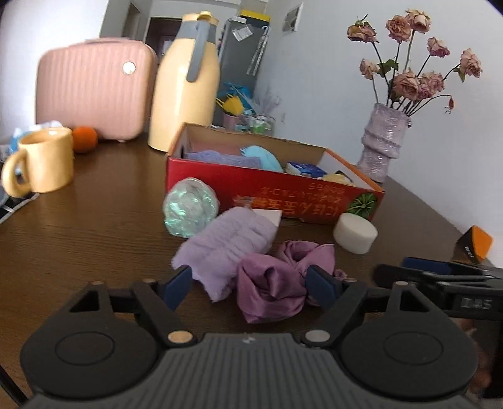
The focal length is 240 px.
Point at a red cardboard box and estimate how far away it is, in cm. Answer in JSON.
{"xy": [283, 195], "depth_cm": 30.1}
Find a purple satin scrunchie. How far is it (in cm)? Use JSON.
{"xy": [277, 280], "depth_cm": 15.5}
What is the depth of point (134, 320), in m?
0.14
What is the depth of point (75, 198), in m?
0.26
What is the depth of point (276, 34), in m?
2.17
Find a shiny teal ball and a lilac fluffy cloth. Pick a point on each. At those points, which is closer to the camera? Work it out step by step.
Shiny teal ball: at (190, 211), depth: about 22.2 cm
Lilac fluffy cloth: at (226, 245), depth: about 19.9 cm
Comparison: 19.9 < 22.2
Closer: lilac fluffy cloth
